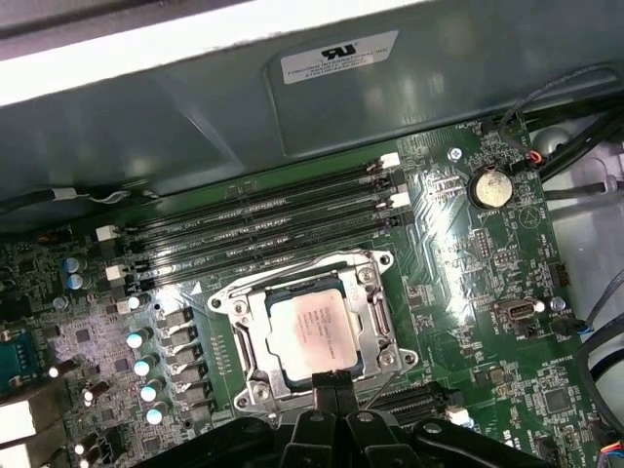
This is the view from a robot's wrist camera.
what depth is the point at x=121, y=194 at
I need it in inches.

Roughly 7.4 in.

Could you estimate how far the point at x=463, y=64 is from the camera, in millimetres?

Close to 132 mm.

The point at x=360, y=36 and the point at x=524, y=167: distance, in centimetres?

About 15.2 cm.

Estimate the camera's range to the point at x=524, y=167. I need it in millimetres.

I'd say 205 mm.

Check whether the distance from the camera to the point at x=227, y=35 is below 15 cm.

yes

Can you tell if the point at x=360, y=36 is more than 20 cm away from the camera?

no

